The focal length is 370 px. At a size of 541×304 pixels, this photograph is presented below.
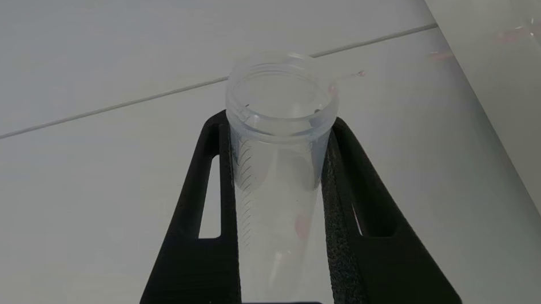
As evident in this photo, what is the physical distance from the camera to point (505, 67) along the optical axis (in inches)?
12.56

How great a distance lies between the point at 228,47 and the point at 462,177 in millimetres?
284

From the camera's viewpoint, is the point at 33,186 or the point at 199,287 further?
the point at 33,186

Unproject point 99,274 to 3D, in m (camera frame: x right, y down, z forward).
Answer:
(-0.174, 0.124, 0.367)

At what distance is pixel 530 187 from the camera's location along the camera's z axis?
340mm

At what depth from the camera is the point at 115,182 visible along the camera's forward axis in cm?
39.8

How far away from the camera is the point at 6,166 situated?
1.393ft

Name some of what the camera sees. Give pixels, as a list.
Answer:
- tube [279,175]

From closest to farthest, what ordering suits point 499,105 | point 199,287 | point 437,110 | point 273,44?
point 199,287, point 499,105, point 437,110, point 273,44

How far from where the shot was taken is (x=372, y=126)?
1.248 feet

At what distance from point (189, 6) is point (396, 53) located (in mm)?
261

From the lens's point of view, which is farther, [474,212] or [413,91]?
[413,91]

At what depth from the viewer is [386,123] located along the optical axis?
380 mm

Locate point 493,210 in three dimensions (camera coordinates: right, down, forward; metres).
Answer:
(0.198, 0.051, 0.342)

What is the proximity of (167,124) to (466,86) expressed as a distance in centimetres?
32.0

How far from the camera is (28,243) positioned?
389mm

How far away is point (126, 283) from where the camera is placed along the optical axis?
0.360 meters

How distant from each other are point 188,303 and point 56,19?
1.811 feet
